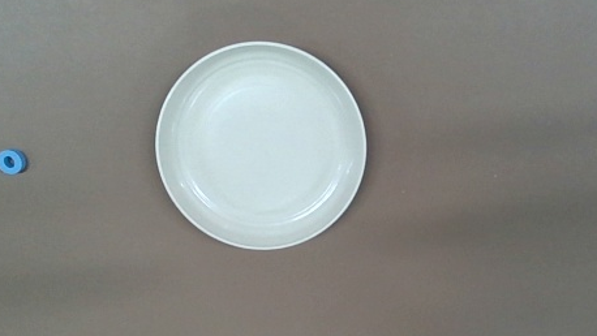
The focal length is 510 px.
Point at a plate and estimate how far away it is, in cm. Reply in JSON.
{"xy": [260, 143], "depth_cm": 49.1}
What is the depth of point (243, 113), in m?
0.482
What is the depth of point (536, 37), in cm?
46.3
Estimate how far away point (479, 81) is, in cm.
47.6
